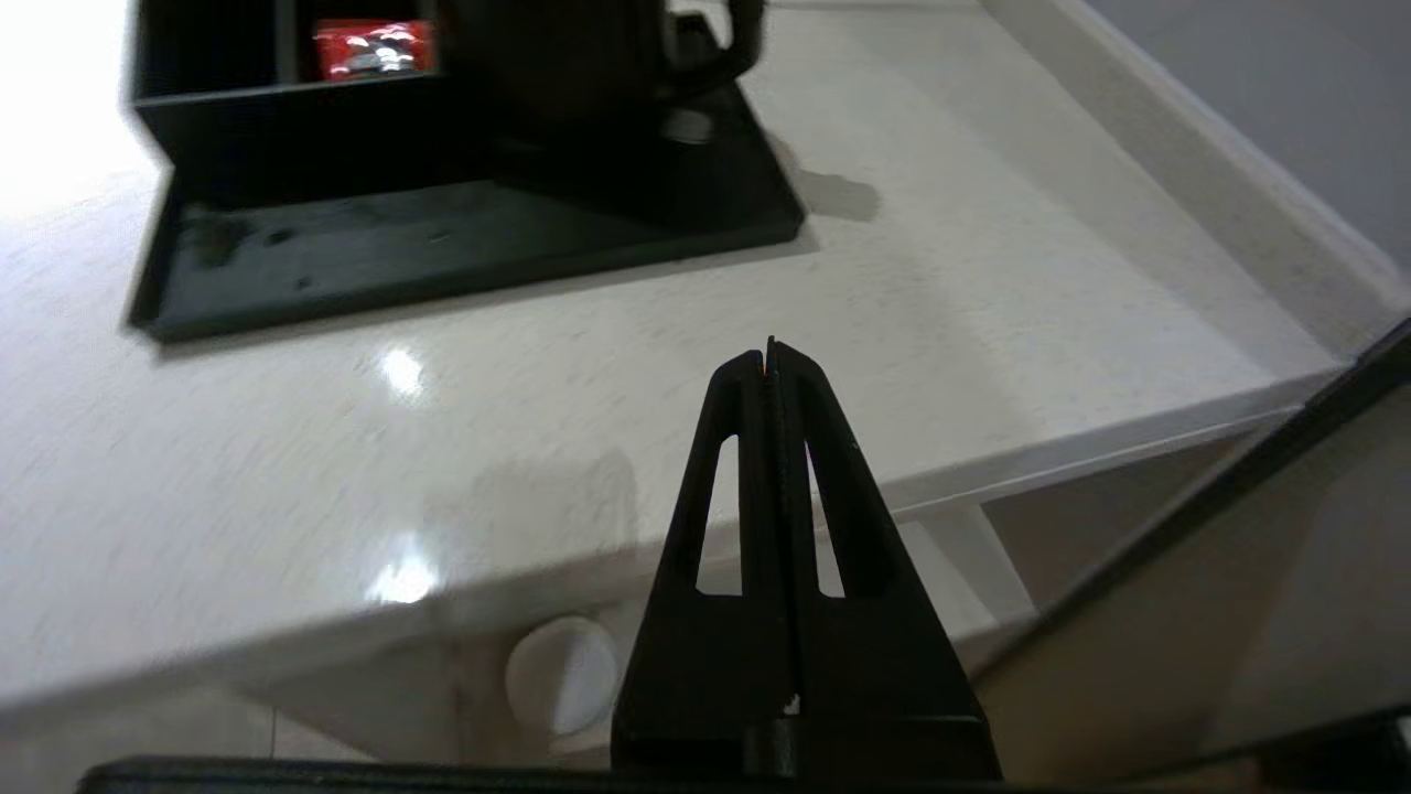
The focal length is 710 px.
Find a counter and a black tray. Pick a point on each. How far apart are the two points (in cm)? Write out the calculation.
Counter: pixel (551, 420), depth ≈ 32.8 cm
Black tray: pixel (440, 249), depth ≈ 38.5 cm
Offset in the image plane ≈ 11.7 cm
Depth offset = 38.5 - 32.8 = 5.7 cm
Distance = sqrt(offset in the image plane^2 + depth offset^2) = sqrt(11.7^2 + 5.7^2) = 13.0 cm
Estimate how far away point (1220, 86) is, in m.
0.43
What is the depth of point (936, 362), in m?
0.36
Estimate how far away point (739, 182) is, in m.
0.42
